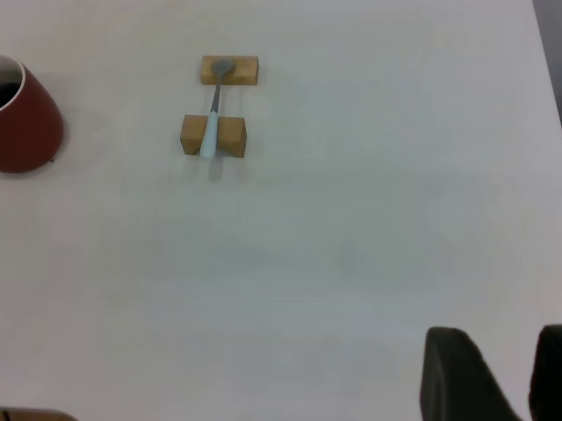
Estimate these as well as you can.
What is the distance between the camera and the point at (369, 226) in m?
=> 0.529
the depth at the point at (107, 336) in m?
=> 0.483
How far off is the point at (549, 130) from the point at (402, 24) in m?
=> 0.208
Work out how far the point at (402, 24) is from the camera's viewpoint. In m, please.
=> 0.662
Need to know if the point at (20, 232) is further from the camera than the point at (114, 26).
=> no
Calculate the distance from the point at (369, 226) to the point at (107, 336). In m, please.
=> 0.257
